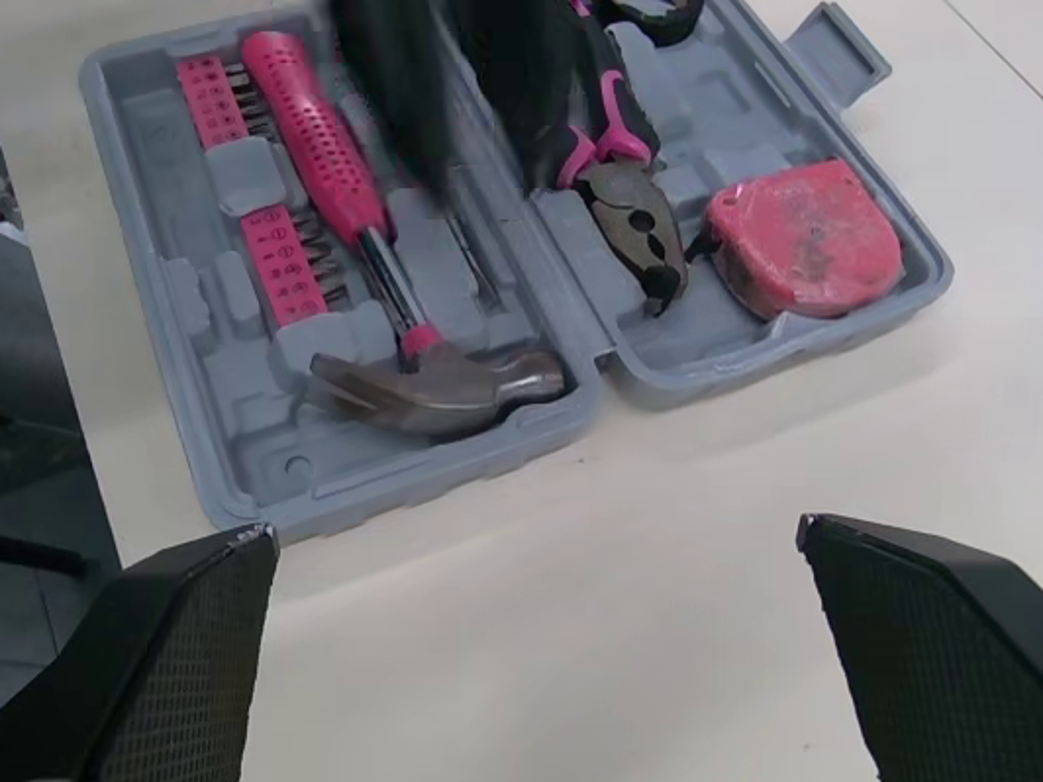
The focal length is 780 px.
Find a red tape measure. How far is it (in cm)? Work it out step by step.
Location: (804, 234)
Endpoints: (717, 270), (889, 220)
Apparent size = sqrt((889 - 717)**2 + (270 - 220)**2) = 179 px
Physical size ~ 5.9 cm
Depth = focal length * physical size / apparent size = 780 * 5.9 / 179 = 25.7 cm
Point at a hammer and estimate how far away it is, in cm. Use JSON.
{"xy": [424, 383], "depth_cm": 22.0}
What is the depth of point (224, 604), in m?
0.08
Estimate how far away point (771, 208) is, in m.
0.26
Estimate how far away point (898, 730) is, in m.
0.08
